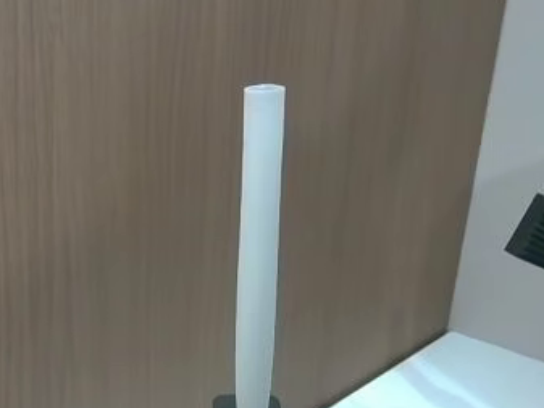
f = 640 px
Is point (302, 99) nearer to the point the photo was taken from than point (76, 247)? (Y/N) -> N
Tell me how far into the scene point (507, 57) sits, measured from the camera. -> 72.9 cm
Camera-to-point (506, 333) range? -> 77.5 cm
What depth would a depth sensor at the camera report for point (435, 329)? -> 79.0 cm
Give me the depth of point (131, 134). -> 35.9 cm
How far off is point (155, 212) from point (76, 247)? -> 5.8 cm
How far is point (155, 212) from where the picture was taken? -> 38.5 cm
